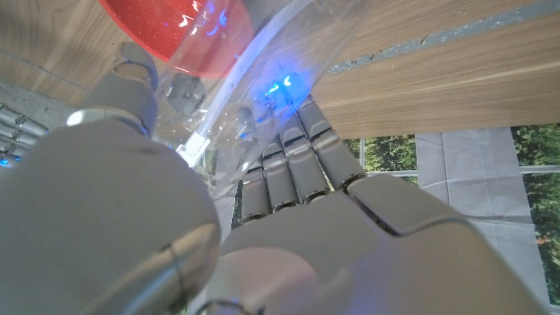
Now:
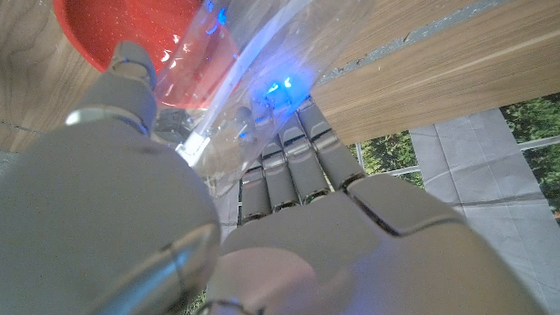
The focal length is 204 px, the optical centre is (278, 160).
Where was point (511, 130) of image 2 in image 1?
[516, 152]
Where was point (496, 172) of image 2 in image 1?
[492, 190]
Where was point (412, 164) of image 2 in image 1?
[411, 168]
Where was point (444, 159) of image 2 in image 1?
[444, 169]
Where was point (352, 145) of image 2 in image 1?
[357, 139]
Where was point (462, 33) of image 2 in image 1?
[481, 44]
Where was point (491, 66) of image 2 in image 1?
[507, 82]
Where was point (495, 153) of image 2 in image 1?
[495, 171]
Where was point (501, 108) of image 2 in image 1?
[512, 128]
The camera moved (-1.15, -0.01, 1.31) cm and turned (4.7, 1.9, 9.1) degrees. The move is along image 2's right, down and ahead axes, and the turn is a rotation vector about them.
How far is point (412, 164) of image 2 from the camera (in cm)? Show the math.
Same point in image 1: (411, 168)
Lens distortion: small
Corrected for the turn = (411, 168) rotated by (-4.7, -1.9, -9.1) degrees = (403, 164)
Disparity in x = 403 - 412 = -9 px, too small to triangulate
Depth ≈ 45.5 cm
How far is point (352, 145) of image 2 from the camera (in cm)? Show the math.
Same point in image 1: (357, 139)
Lens distortion: small
Corrected for the turn = (357, 139) rotated by (-4.7, -1.9, -9.1) degrees = (346, 144)
Disparity in x = 346 - 352 = -6 px, too small to triangulate
Depth ≈ 54.8 cm
